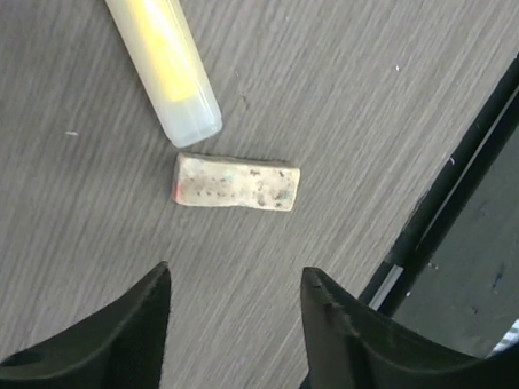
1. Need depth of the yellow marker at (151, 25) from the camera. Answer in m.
0.15
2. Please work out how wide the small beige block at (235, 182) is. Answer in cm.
2
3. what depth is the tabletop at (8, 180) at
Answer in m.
0.17
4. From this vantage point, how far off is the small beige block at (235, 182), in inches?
8
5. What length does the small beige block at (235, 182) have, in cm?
5
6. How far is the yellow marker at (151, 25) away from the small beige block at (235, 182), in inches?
3
